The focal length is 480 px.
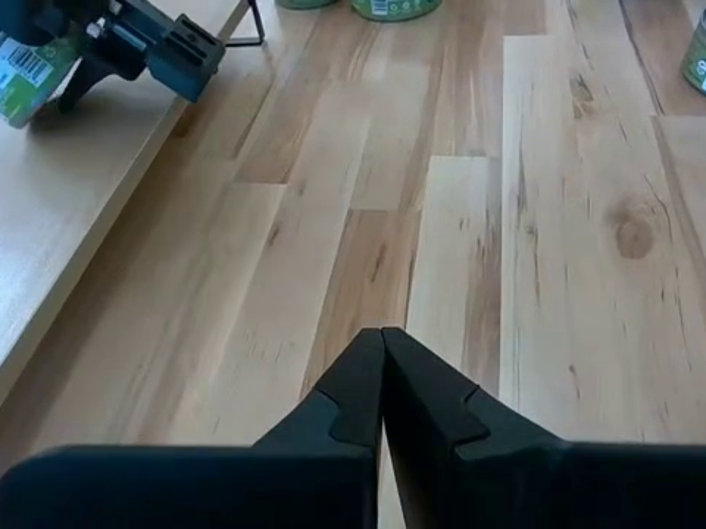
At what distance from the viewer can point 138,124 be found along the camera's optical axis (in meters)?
0.29

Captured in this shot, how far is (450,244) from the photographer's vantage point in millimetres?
259

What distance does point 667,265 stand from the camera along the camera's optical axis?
0.770 ft

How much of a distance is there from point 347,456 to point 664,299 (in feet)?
0.78

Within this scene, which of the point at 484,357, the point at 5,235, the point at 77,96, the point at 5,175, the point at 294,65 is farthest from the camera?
the point at 294,65

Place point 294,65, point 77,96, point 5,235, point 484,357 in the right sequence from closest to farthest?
point 484,357
point 5,235
point 77,96
point 294,65

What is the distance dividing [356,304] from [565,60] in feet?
0.81

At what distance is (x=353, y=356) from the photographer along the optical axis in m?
0.09

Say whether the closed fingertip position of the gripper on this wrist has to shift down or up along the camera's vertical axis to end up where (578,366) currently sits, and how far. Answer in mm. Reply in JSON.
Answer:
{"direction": "down", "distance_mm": 25}

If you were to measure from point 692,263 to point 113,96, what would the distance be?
1.167 feet

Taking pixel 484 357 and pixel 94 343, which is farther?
pixel 94 343

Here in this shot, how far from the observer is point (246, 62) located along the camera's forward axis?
405 mm

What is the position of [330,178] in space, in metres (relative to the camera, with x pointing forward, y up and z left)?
(0.303, 0.054, 0.015)

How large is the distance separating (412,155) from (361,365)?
24.3 centimetres

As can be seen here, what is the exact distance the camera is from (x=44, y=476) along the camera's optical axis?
3.4 centimetres

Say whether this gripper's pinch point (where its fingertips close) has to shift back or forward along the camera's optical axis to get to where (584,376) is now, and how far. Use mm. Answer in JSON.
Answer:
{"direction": "forward", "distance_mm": 97}

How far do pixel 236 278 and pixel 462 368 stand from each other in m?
0.13

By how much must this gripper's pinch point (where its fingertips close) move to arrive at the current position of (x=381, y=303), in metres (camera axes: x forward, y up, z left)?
(0.132, 0.000, -0.007)

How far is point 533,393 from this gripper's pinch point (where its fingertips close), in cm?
12.3

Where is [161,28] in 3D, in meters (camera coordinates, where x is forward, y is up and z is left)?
(0.278, 0.139, 0.113)

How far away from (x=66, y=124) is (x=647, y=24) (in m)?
0.42

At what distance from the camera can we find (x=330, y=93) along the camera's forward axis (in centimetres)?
36.1

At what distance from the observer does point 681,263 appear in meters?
0.23

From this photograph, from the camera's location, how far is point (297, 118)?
347 millimetres

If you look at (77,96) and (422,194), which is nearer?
(422,194)

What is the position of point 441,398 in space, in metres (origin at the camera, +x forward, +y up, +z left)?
(0.070, -0.020, -0.013)

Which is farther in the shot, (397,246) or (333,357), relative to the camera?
(397,246)
